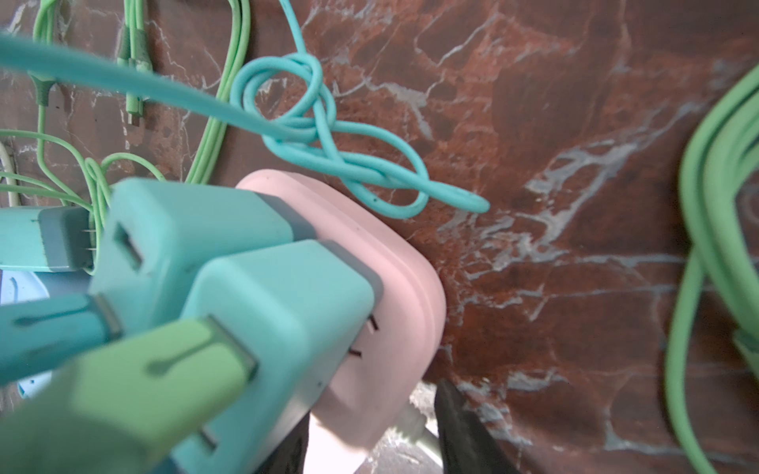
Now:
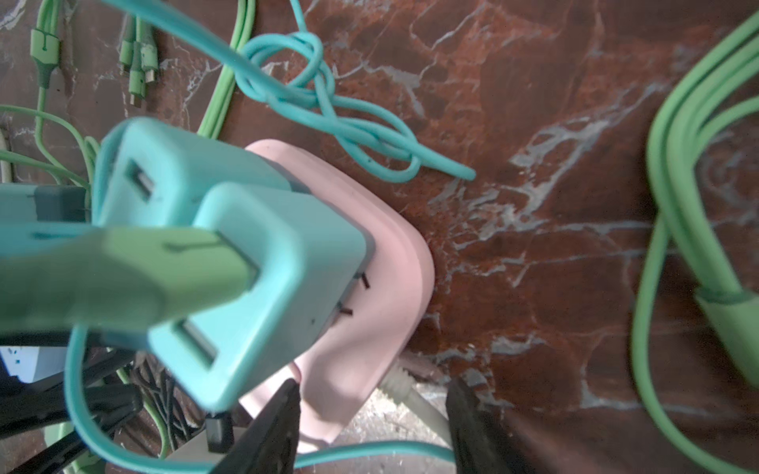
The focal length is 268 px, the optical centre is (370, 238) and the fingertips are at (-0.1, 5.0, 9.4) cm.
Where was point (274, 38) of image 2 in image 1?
[270, 61]
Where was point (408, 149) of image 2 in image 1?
[415, 185]
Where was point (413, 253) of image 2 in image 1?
[424, 294]
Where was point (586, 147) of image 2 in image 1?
[611, 172]
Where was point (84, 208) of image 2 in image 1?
[89, 230]
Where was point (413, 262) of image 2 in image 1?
[424, 304]
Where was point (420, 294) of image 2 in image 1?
[432, 338]
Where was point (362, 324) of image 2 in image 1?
[371, 367]
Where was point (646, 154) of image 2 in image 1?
[679, 182]
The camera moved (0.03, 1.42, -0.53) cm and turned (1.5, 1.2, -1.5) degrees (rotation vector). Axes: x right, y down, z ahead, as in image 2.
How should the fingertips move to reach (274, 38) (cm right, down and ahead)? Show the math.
Same point in image 1: (270, 61)
Lens distortion: small
Corrected for the turn = (270, 61) rotated by (-1.5, -1.2, 1.5) degrees = (270, 67)
Disparity in y = 67 − 38 = 29 px
Pixels from centre = 67 − 238 = -171 px
Depth = (focal length × move down − pixels from centre × move ahead) / disparity = (268 × 1.42 − (-171) × (-0.53)) / 29 = (380.56 − 90.63) / 29 = 289.93 / 29 = 10.0 cm
Right of the camera ≈ -3.6 cm
Down from the camera ≈ -7.0 cm
From the fingertips = (right, down, depth) − fingertips = (-3.6, -7.0, 10.0) − (-0.1, 5.0, 9.4) = (-3.5, -12.0, 0.6) cm
Would closing now pinch that exact spot? no
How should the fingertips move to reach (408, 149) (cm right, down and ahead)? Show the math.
Same point in image 1: (415, 185)
Lens distortion: small
Corrected for the turn = (415, 185) rotated by (-1.5, -1.2, 1.5) degrees = (410, 194)
Disparity in y = 194 − 149 = 45 px
Pixels from centre = 194 − 238 = -44 px
Depth = (focal length × move down − pixels from centre × move ahead) / disparity = (268 × 1.42 − (-44) × (-0.53)) / 45 = (380.56 − 23.32) / 45 = 357.24 / 45 = 7.9 cm
Right of the camera ≈ 1.2 cm
Down from the camera ≈ -2.5 cm
From the fingertips = (right, down, depth) − fingertips = (1.2, -2.5, 7.9) − (-0.1, 5.0, 9.4) = (1.3, -7.5, -1.5) cm
Would closing now pinch that exact spot? no
